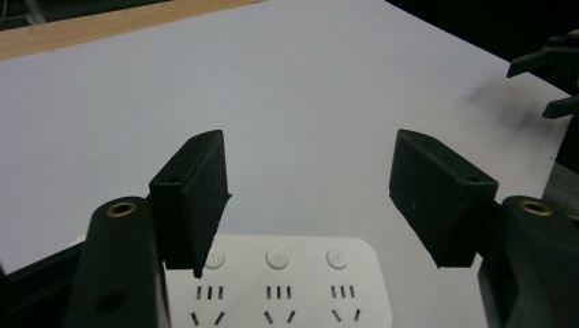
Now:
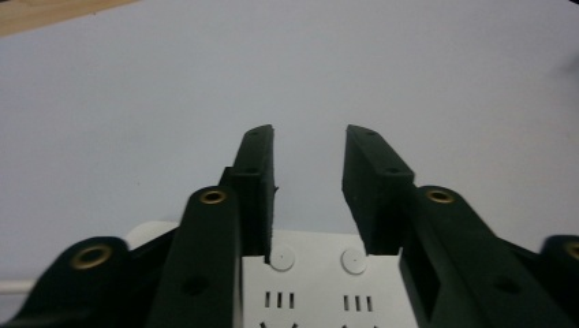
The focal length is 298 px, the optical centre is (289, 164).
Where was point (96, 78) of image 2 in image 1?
[48, 109]
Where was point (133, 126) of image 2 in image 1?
[83, 152]
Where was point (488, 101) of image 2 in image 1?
[406, 125]
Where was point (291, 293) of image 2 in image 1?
[221, 286]
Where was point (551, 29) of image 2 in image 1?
[458, 67]
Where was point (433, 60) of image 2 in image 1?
[361, 92]
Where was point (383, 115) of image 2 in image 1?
[316, 138]
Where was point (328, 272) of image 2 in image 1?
[254, 268]
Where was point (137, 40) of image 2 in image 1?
[91, 75]
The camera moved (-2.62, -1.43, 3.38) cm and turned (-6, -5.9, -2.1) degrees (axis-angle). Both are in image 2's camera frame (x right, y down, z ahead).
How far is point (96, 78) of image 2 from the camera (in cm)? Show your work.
In image 1: (48, 109)
Lens distortion: small
Without the rotation = (48, 109) rotated by (6, 5.9, 2.1) degrees = (92, 73)
Shift in y = 73 − 78 = -5 px, too small to triangulate
Estimated depth ≈ 27.1 cm
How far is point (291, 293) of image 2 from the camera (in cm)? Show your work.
In image 1: (221, 286)
Lens distortion: small
Without the rotation = (221, 286) rotated by (6, 5.9, 2.1) degrees = (251, 247)
Shift in y = 247 − 293 = -46 px
Pixels from centre = 247 − 164 = 83 px
Depth = (focal length × move down − pixels from centre × move ahead) / shift = (298 × (-1.43) − 83 × 3.38) / (-46) = (-426.14 − 280.54) / (-46) = -706.68 / (-46) = 15.4 cm
